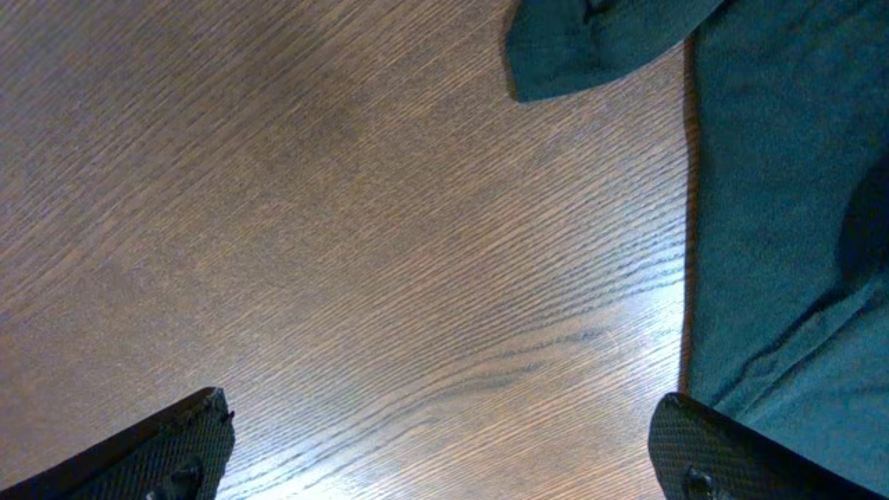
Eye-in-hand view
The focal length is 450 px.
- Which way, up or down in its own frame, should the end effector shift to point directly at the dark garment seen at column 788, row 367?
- down
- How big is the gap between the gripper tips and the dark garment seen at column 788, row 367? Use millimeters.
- ~208 millimetres
